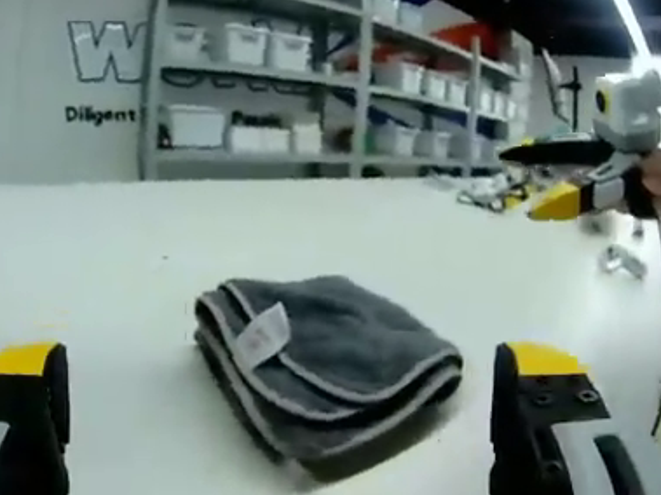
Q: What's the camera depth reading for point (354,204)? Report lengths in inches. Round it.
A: 40 in.
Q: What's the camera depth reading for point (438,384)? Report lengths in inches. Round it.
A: 10 in.
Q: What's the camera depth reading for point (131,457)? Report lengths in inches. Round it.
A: 8 in.
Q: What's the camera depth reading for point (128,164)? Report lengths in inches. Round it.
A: 93 in.
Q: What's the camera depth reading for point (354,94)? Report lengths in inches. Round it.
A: 128 in.
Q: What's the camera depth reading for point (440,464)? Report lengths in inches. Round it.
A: 9 in.
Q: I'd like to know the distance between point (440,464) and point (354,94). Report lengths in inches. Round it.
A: 135 in.
